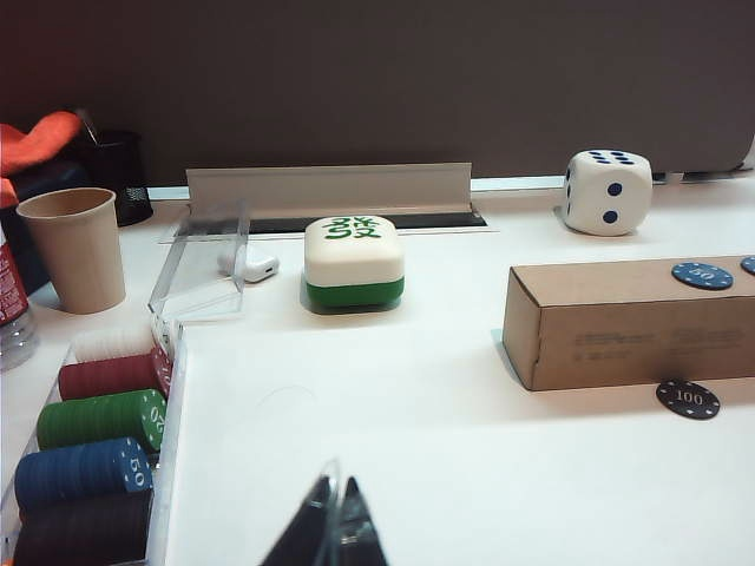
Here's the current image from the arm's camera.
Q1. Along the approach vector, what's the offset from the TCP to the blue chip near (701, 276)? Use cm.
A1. About 27.0 cm.

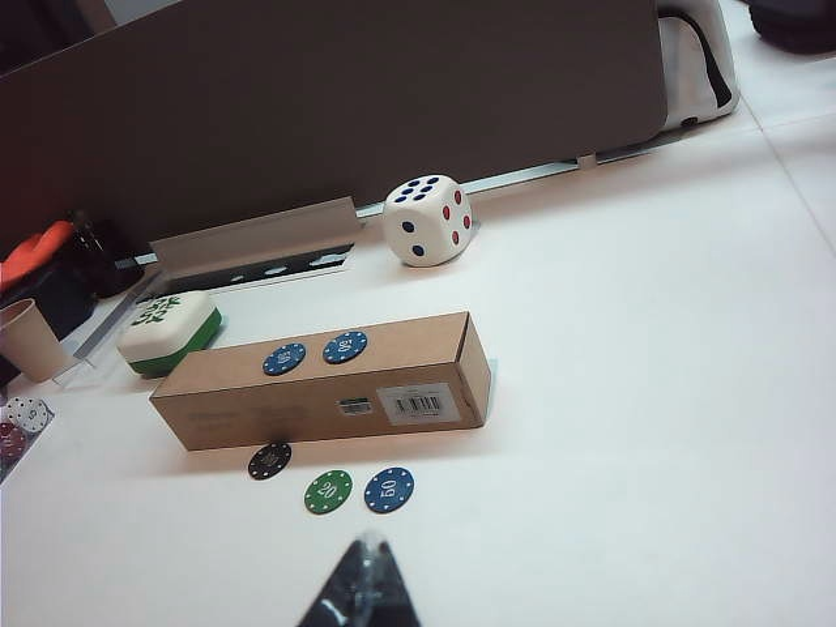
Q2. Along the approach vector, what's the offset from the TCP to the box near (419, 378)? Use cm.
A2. About 29.2 cm.

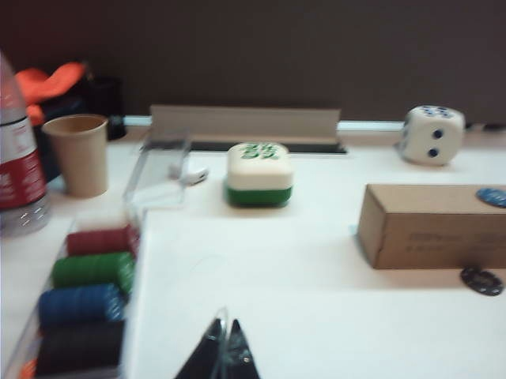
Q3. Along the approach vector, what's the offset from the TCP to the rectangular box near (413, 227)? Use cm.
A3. About 22.9 cm.

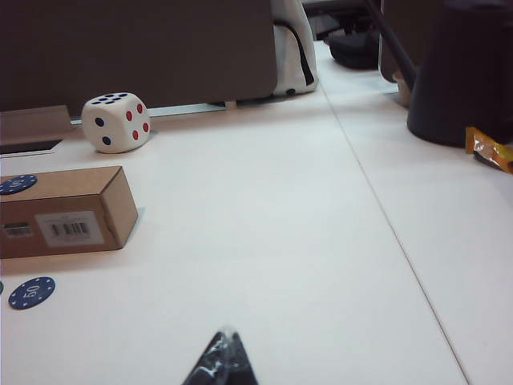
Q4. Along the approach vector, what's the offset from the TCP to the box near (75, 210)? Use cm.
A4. About 23.0 cm.

